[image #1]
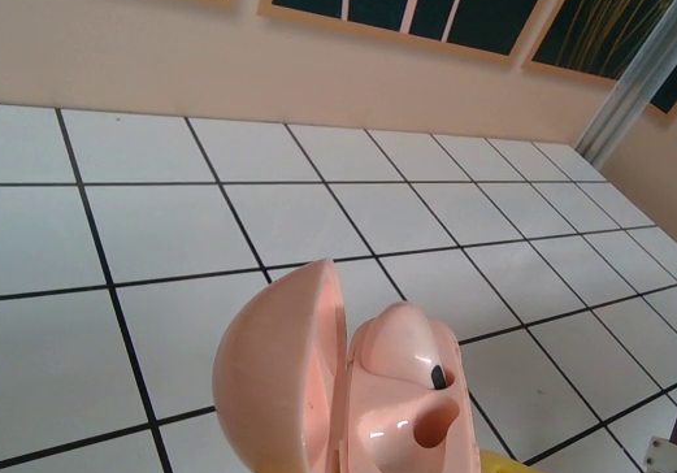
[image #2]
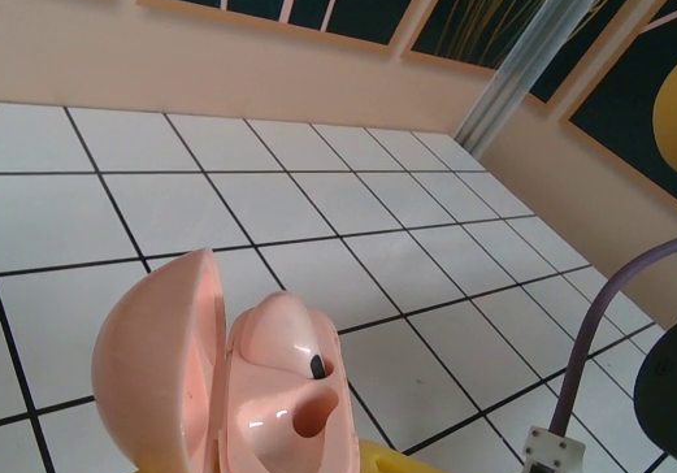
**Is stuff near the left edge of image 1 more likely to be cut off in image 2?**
Yes.

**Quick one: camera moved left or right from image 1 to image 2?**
Right.

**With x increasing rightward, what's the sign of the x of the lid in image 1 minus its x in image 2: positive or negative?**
Positive.

